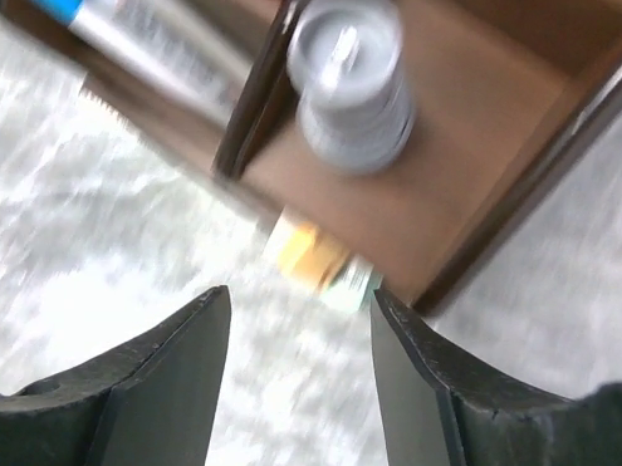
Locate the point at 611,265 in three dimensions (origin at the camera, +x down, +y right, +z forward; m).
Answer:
(0.015, 0.139, 0.225)

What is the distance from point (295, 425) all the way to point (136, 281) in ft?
0.354

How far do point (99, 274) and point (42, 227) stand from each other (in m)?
0.041

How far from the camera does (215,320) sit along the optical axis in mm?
132

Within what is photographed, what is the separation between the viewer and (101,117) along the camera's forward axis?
0.855 ft

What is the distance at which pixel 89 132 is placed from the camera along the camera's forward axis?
261 millimetres

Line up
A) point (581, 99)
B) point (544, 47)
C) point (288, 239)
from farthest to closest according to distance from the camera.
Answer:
1. point (288, 239)
2. point (544, 47)
3. point (581, 99)

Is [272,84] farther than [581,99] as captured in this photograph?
Yes

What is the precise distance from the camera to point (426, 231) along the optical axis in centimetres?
15.0

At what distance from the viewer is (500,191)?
131mm

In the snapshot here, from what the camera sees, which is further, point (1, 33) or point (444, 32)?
point (1, 33)

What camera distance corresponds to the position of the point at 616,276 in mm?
225

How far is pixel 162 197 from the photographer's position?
254 mm

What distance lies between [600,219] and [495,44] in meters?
0.120

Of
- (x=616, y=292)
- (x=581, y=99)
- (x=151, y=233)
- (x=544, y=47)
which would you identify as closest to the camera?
(x=581, y=99)

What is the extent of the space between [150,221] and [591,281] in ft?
0.708

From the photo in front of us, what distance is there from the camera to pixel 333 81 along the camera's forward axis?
9.9 centimetres

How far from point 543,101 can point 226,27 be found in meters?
0.109

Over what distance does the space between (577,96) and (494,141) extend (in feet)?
0.106

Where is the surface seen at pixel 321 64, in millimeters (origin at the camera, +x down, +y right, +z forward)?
(-34, 2, 100)

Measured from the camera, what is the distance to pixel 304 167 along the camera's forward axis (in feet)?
0.513

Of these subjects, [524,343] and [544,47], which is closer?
[544,47]

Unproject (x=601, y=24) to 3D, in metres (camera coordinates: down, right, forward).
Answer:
(-0.050, 0.069, 0.117)
